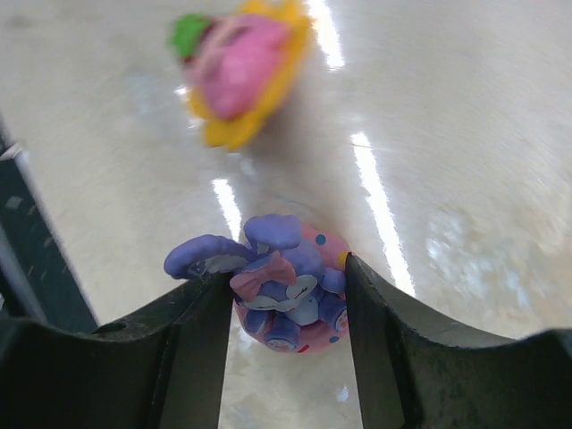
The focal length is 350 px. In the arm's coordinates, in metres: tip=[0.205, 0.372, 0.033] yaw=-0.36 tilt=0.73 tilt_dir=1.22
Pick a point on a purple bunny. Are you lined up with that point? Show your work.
Purple bunny: pixel (288, 308)
Where the gripper would land if it went straight down: (289, 262)
Error right in the image ≈ -0.001 m
Error up in the image ≈ -0.012 m
Image right, in the arm's axes = (cos(yaw), sin(yaw)) = (cos(-0.36), sin(-0.36)) = (0.936, -0.352)
Image up, in the arm's axes = (-sin(yaw), cos(yaw)) = (0.352, 0.936)
Move = error right × image right + error up × image up = -0.001 × (0.936, -0.352) + (-0.012) × (0.352, 0.936) = (-0.005, -0.011) m
Goal = tip + move = (0.205, 0.372) + (-0.005, -0.011) = (0.200, 0.361) m
Length of the move = √((-0.005)² + (-0.011)²) = 0.012 m
Lined up (within 0.02 m)? 0.012 < 0.02, so yes
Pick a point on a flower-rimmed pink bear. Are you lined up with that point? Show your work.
Flower-rimmed pink bear: pixel (239, 71)
Where the gripper would land if it went straight down: (289, 262)
Error right in the image ≈ -0.014 m
Error up in the image ≈ 0.068 m
Image right, in the arm's axes = (cos(yaw), sin(yaw)) = (cos(-0.36), sin(-0.36)) = (0.936, -0.352)
Image up, in the arm's axes = (-sin(yaw), cos(yaw)) = (0.352, 0.936)
Move = error right × image right + error up × image up = -0.014 × (0.936, -0.352) + 0.068 × (0.352, 0.936) = (0.011, 0.069) m
Goal = tip + move = (0.205, 0.372) + (0.011, 0.069) = (0.216, 0.441) m
Length of the move = √(0.011² + 0.069²) = 0.070 m
Lined up (within 0.02 m)? 0.070 ≥ 0.02, so no
